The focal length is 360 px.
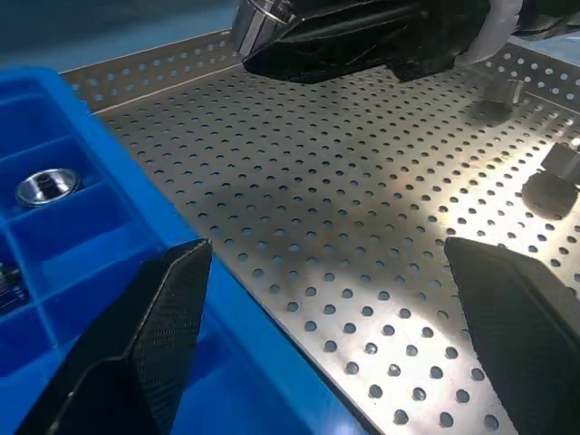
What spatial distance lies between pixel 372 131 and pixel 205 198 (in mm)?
169

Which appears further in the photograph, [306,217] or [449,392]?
[306,217]

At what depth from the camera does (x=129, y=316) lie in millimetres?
64

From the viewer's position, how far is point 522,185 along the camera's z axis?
292mm

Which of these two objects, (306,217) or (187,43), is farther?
(187,43)

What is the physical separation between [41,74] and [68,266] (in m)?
0.136

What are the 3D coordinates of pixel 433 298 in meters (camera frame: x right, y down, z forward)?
(0.087, 0.048, 0.217)

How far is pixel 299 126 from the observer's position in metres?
0.339

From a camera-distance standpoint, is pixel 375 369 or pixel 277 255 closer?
pixel 375 369

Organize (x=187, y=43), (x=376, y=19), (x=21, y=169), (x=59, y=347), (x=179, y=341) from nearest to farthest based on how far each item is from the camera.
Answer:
(x=179, y=341)
(x=376, y=19)
(x=59, y=347)
(x=21, y=169)
(x=187, y=43)

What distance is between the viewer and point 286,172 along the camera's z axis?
0.294 m

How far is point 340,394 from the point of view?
18.0 cm

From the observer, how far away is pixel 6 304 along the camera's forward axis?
0.182 metres

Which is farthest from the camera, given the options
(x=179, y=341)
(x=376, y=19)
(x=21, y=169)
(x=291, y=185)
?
(x=291, y=185)

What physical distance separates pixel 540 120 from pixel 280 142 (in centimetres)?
27.0

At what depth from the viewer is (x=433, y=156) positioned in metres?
0.314

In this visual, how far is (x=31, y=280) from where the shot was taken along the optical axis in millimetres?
166

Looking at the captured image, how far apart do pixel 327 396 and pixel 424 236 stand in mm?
173

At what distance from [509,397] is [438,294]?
0.501 feet

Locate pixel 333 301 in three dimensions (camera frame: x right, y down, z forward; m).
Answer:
(0.026, 0.049, 0.214)

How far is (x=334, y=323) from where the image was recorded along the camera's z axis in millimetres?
205

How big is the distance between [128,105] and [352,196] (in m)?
0.240

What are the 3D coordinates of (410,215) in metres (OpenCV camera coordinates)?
(0.089, -0.003, 0.265)
